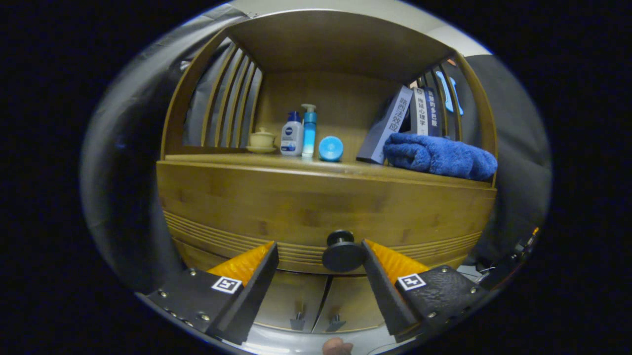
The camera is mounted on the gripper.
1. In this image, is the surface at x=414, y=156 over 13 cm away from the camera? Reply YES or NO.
YES
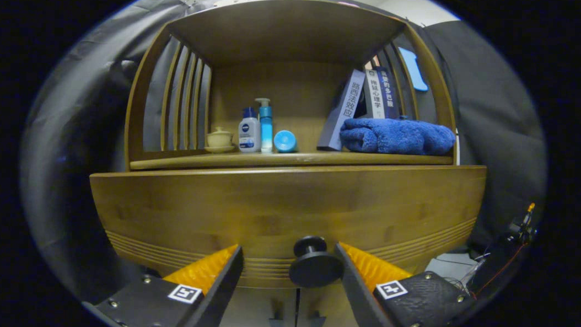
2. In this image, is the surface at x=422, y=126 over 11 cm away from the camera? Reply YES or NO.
YES
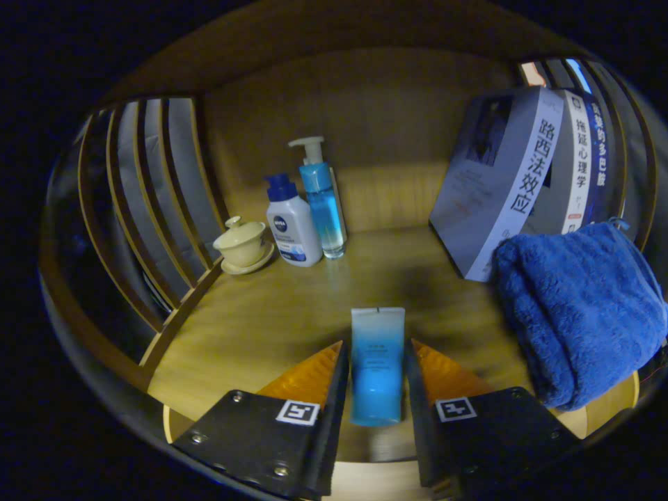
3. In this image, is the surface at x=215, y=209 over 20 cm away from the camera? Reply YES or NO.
YES
